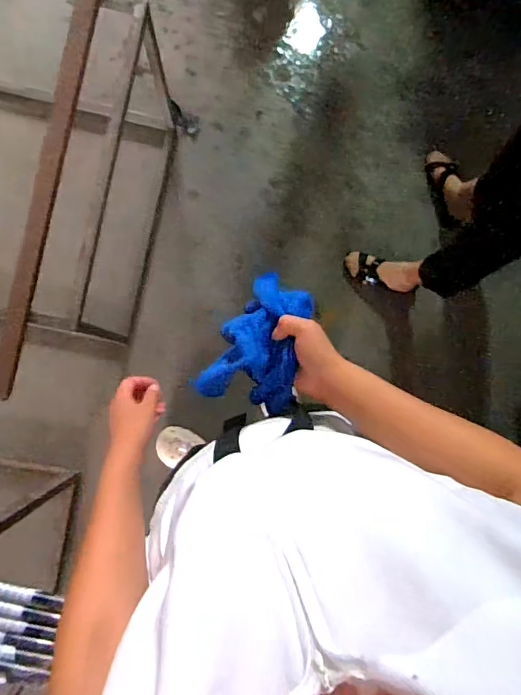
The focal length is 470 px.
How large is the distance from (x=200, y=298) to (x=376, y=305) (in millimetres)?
541

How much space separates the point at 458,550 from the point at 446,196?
127.3 centimetres

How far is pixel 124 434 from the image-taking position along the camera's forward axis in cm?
55.7

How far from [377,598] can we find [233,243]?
1.34m

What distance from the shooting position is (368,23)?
55.22 inches

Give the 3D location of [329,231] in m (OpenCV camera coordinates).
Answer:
(0.225, -0.377, 1.522)

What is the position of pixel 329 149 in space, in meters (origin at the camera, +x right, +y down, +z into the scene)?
(0.217, -0.624, 1.483)

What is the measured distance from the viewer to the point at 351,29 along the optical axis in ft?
4.63

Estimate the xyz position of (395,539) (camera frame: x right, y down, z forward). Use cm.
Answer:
(8.1, 11.4, 27.9)

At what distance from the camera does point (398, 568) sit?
25.6 cm

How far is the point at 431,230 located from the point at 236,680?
52.33 inches

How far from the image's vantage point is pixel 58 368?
56.65 inches

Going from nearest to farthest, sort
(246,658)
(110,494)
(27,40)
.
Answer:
(246,658) → (110,494) → (27,40)

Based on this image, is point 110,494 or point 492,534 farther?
point 110,494

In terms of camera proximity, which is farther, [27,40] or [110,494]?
[27,40]

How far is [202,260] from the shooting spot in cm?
145.9

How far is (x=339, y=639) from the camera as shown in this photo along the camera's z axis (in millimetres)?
224

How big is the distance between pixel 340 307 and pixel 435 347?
13.24 inches

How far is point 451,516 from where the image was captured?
28.6cm

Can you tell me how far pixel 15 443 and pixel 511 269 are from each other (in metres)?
1.43

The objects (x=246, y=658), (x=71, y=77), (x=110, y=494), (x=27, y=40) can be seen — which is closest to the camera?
(x=246, y=658)

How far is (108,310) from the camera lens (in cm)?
132.4

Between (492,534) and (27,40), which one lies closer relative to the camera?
(492,534)
